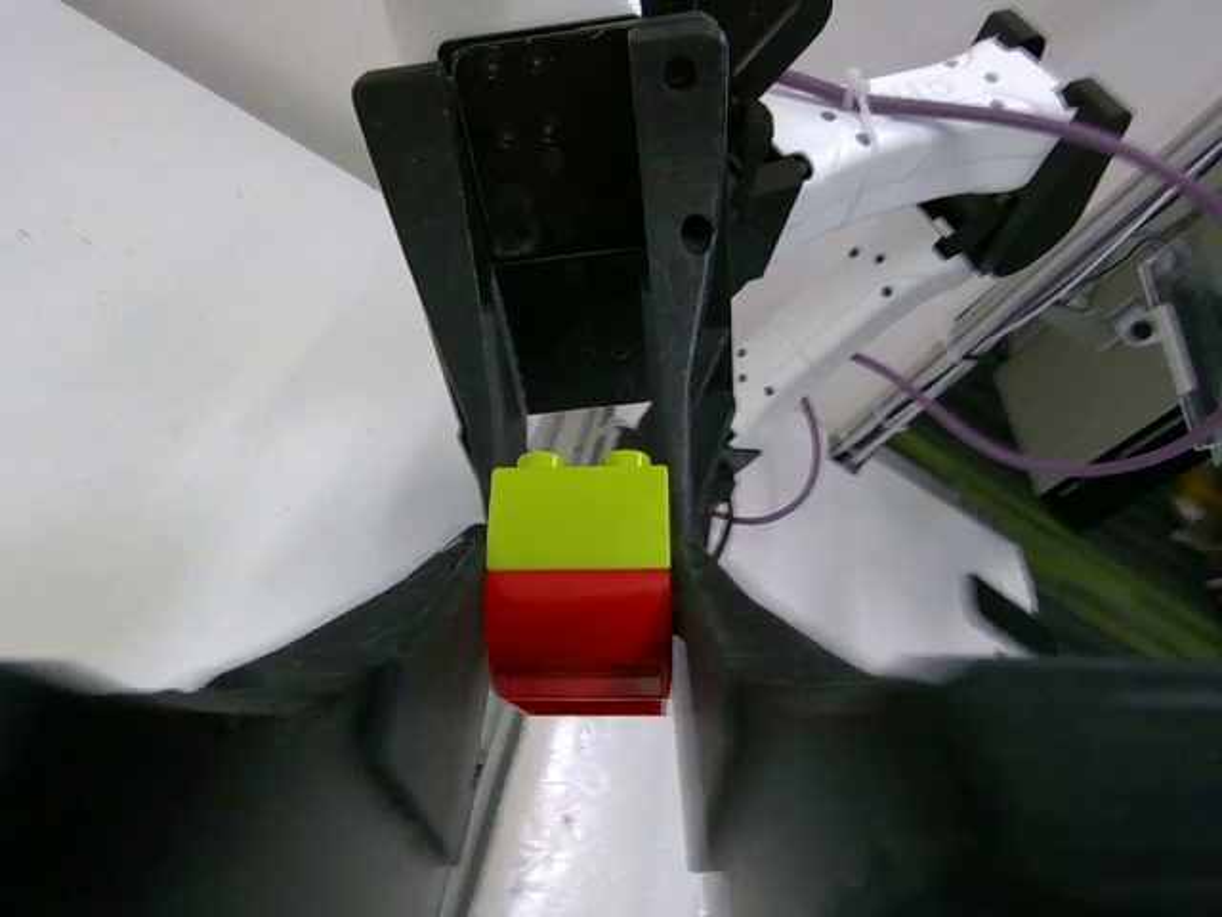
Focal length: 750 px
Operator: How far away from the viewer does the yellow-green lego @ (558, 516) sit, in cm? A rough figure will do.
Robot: Close to 13 cm.
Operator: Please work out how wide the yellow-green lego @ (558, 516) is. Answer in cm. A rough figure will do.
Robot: About 2 cm.
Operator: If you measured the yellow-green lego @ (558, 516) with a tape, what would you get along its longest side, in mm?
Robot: I'd put the yellow-green lego @ (558, 516) at 31 mm.
